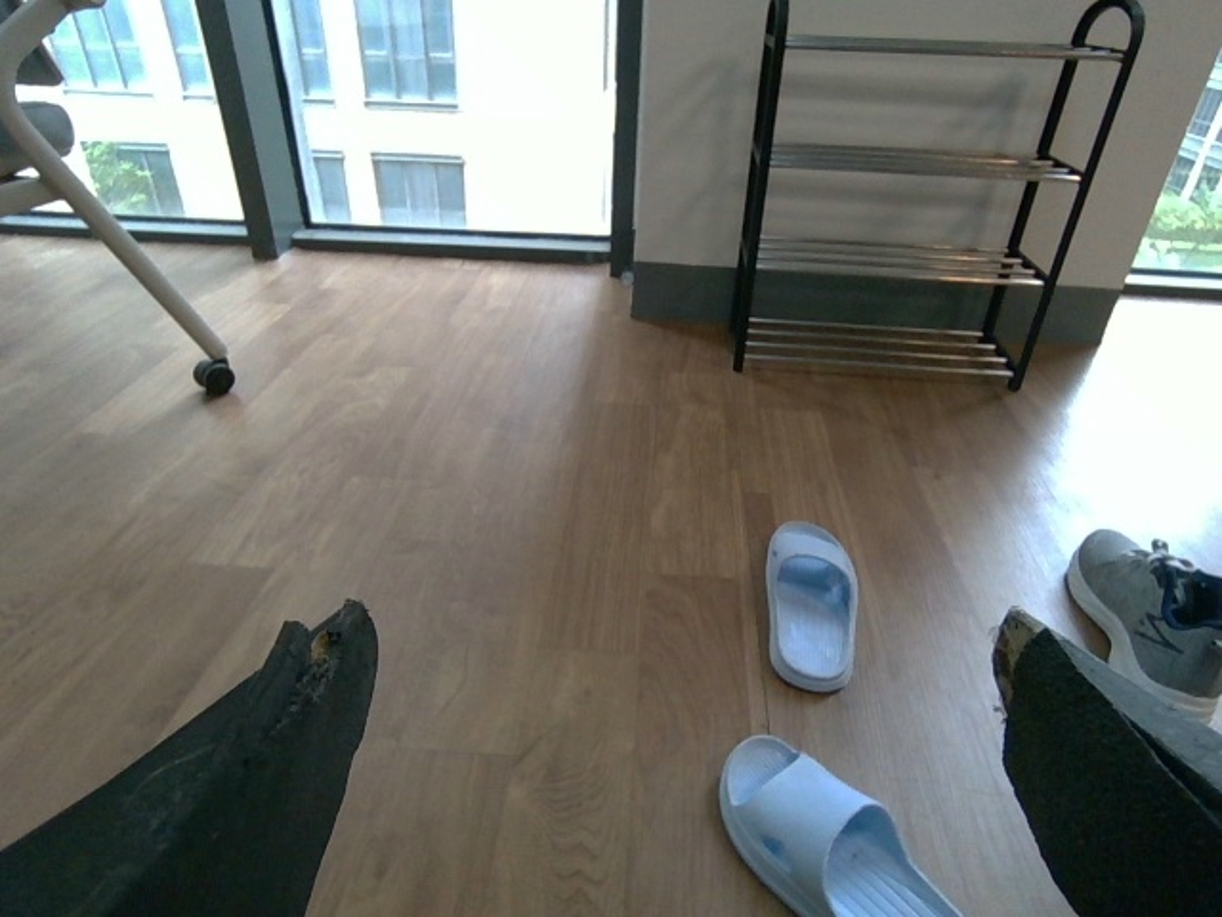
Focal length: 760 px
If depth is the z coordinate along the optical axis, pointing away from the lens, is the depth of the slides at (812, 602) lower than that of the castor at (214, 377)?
yes

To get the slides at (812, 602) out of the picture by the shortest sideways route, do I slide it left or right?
right

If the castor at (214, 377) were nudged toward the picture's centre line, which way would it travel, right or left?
right

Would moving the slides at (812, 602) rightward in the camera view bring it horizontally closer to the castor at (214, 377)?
no

